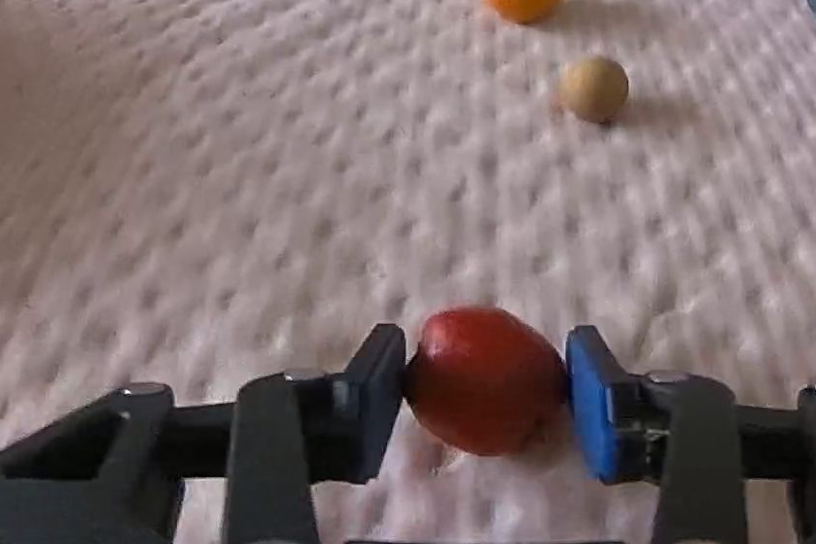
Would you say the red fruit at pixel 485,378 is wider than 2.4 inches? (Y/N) N
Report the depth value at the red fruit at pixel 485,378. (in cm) approximately 14.2 centimeters
